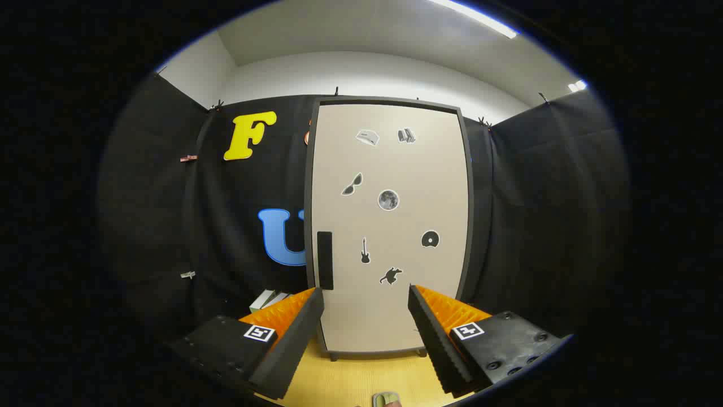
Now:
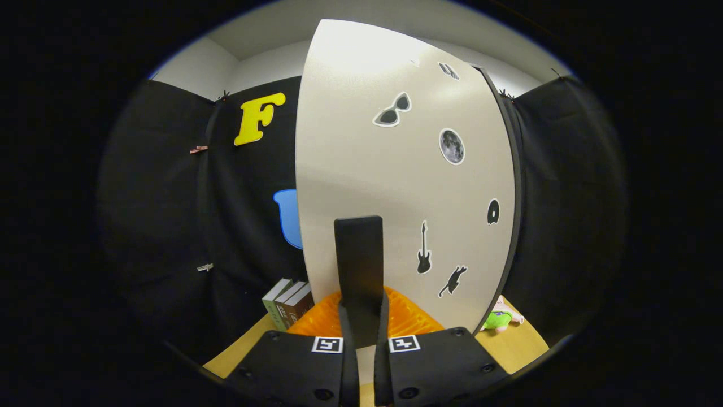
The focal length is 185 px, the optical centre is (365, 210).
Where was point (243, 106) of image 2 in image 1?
[235, 120]
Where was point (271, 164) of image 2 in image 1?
[257, 182]
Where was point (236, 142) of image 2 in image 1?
[226, 157]
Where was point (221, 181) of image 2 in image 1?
[209, 193]
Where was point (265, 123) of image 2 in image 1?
[255, 141]
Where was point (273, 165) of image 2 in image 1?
[259, 183]
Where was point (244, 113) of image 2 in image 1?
[236, 128]
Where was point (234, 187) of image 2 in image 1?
[220, 201]
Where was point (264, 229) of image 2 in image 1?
[247, 241]
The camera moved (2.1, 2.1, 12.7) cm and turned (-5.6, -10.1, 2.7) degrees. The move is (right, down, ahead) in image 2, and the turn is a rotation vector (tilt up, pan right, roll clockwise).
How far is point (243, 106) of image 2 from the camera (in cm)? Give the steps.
Match in image 1: (235, 120)
Lens distortion: too large to triangulate
Depth by eye ≈ 63.6 cm
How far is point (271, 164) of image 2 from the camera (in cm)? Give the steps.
Match in image 1: (257, 182)
Lens distortion: too large to triangulate
Depth by eye ≈ 68.9 cm
